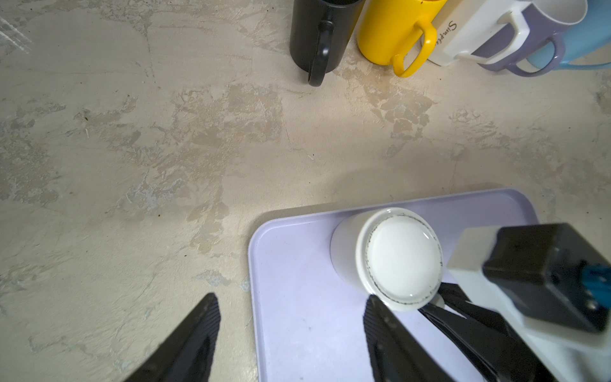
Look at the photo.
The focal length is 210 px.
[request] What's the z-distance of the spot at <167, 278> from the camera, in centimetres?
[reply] 23.3
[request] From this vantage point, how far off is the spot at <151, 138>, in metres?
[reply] 0.256
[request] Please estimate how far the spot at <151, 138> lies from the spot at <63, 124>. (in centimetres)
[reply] 10.5
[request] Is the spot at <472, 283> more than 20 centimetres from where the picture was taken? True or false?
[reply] false
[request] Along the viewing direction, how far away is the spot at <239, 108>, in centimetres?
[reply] 28.1
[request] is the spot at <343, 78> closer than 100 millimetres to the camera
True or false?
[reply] false
